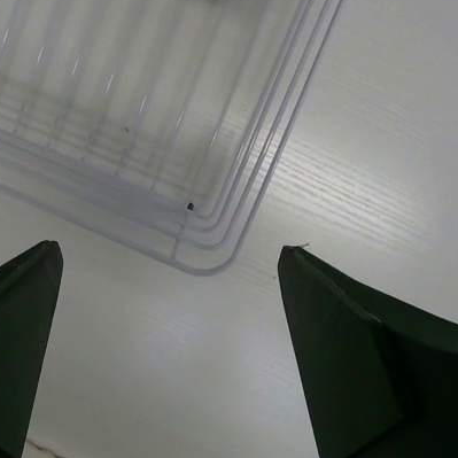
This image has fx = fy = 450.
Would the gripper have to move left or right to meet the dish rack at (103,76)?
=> Left
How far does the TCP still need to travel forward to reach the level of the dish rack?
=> 23.4 cm
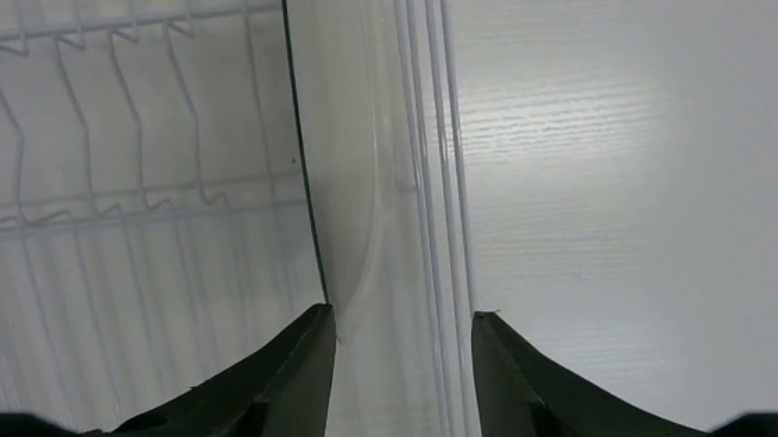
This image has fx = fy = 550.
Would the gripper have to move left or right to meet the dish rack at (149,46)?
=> Left
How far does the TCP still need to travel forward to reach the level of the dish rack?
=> 21.5 cm
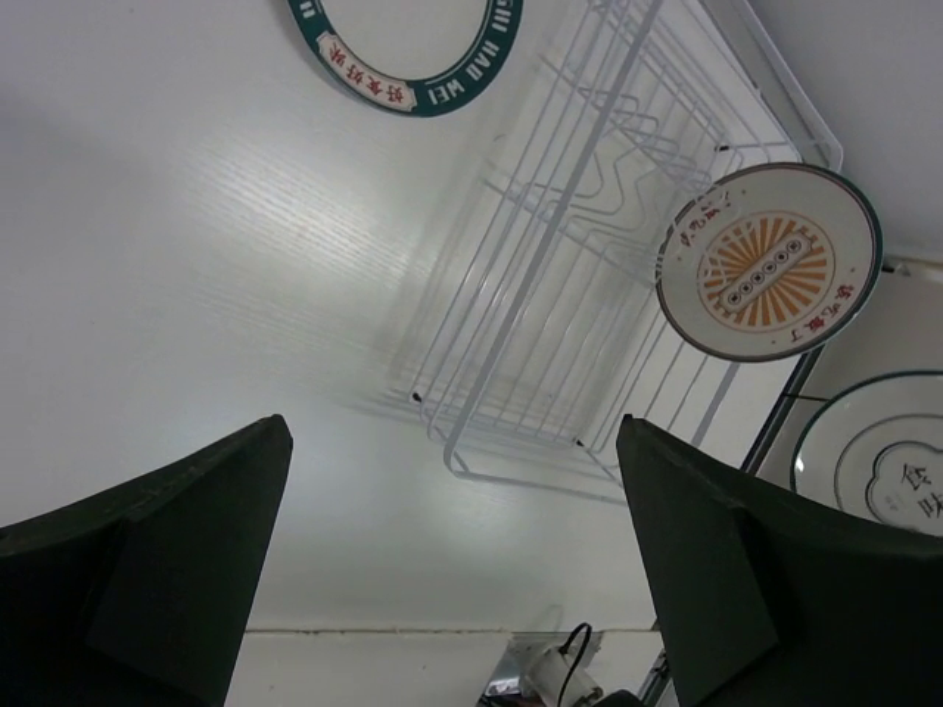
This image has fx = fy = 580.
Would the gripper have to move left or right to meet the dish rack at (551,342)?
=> Right
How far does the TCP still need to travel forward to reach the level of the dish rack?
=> 30.3 cm
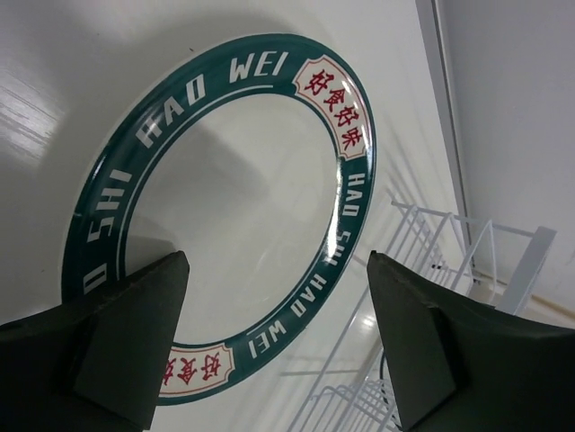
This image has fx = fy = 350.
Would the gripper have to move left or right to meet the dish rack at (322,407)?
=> Right
